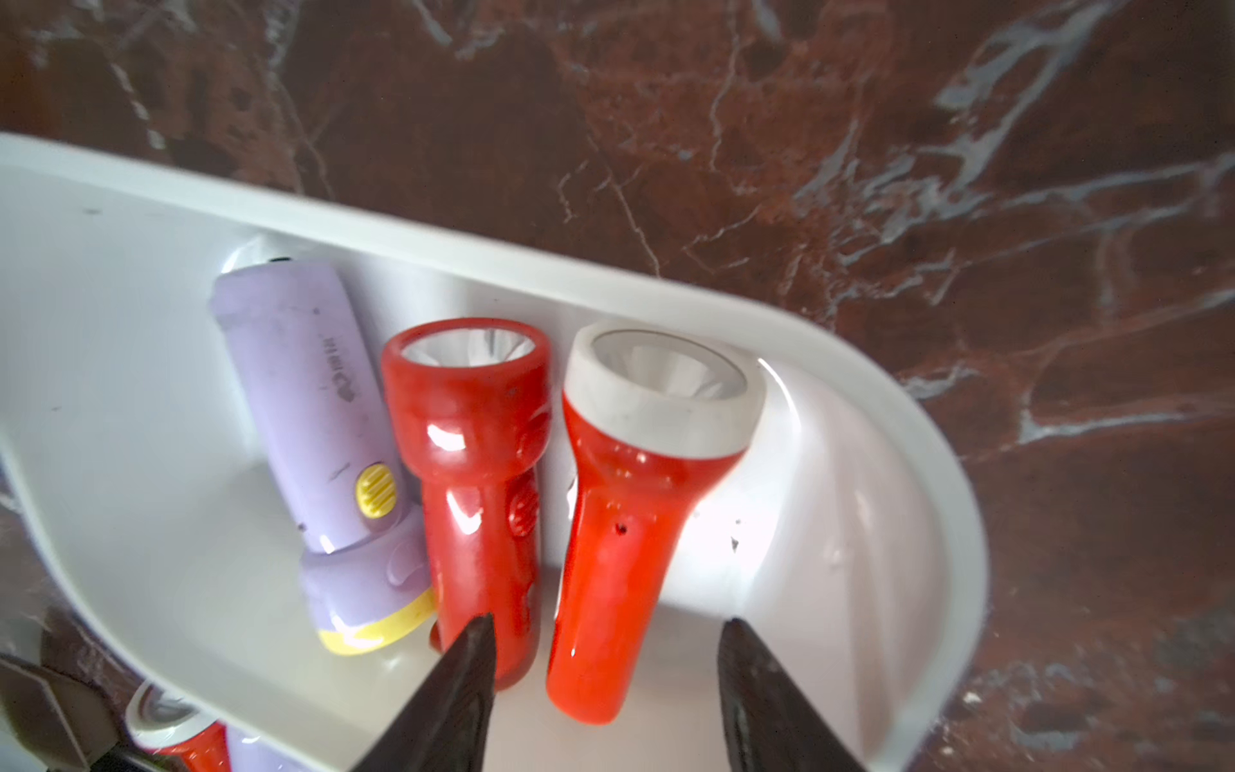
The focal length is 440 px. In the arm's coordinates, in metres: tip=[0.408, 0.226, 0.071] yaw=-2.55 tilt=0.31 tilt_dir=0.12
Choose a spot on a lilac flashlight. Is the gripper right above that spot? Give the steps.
Lilac flashlight: at (280, 307)
Going straight down, the gripper lands at: (626, 570)
Error right in the image: about -0.112 m
Error up in the image: about 0.058 m
Image right, in the arm's axes = (cos(yaw), sin(yaw)) = (cos(-2.55), sin(-2.55)) = (-0.830, -0.558)
Image up, in the arm's axes = (-sin(yaw), cos(yaw)) = (0.558, -0.830)
Move = error right * image right + error up * image up = -0.112 * (-0.830, -0.558) + 0.058 * (0.558, -0.830) = (0.125, 0.014) m
Goal = tip + move = (0.408, 0.226) + (0.125, 0.014) = (0.533, 0.240) m
Length of the move = sqrt(0.125^2 + 0.014^2) = 0.126 m
Lined up (within 0.02 m)? 0.126 >= 0.02, so no
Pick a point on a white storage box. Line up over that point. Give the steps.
White storage box: at (208, 615)
Going straight down, the gripper lands at: (626, 570)
Error right in the image: about -0.165 m
Error up in the image: about -0.054 m
Image right, in the arm's axes = (cos(yaw), sin(yaw)) = (cos(-2.55), sin(-2.55)) = (-0.830, -0.558)
Image up, in the arm's axes = (-sin(yaw), cos(yaw)) = (0.558, -0.830)
Move = error right * image right + error up * image up = -0.165 * (-0.830, -0.558) + (-0.054) * (0.558, -0.830) = (0.107, 0.137) m
Goal = tip + move = (0.408, 0.226) + (0.107, 0.137) = (0.515, 0.363) m
Length of the move = sqrt(0.107^2 + 0.137^2) = 0.174 m
Lined up before the move (within 0.02 m)? 0.174 >= 0.02, so no
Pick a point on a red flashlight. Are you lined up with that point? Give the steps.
Red flashlight: at (465, 371)
Going straight down, the gripper lands at: (626, 570)
Error right in the image: about -0.043 m
Error up in the image: about 0.047 m
Image right, in the arm's axes = (cos(yaw), sin(yaw)) = (cos(-2.55), sin(-2.55)) = (-0.830, -0.558)
Image up, in the arm's axes = (-sin(yaw), cos(yaw)) = (0.558, -0.830)
Move = error right * image right + error up * image up = -0.043 * (-0.830, -0.558) + 0.047 * (0.558, -0.830) = (0.062, -0.015) m
Goal = tip + move = (0.408, 0.226) + (0.062, -0.015) = (0.470, 0.211) m
Length of the move = sqrt(0.062^2 + (-0.015)^2) = 0.064 m
Lined up (within 0.02 m)? 0.064 >= 0.02, so no
